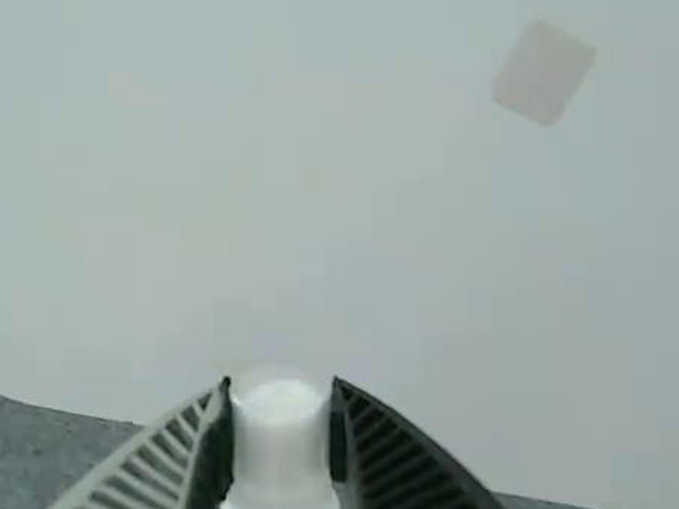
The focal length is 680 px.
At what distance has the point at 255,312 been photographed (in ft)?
1.748

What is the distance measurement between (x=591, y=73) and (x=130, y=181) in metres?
0.326

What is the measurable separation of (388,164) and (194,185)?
139mm

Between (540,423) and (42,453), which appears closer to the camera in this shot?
(42,453)

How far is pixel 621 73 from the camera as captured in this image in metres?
0.478

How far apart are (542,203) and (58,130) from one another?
34.7cm

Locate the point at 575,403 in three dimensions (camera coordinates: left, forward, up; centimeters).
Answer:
(-20.6, 60.2, -13.1)

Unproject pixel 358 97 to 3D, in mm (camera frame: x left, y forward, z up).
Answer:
(-13, 469, 107)

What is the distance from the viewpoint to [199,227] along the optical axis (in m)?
0.496

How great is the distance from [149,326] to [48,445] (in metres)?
0.116

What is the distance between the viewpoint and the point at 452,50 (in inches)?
18.19

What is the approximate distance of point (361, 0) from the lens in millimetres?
444

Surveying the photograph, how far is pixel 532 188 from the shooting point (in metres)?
0.508

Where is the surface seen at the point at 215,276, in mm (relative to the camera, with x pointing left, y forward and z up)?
(95, 515, -17)

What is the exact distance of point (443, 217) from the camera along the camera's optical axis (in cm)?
51.3

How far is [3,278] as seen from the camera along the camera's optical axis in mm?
487

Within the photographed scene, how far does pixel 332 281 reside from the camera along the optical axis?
530 millimetres

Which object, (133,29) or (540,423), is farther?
(540,423)

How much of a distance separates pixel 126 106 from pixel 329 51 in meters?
0.141

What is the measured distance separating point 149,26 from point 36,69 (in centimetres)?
7.9
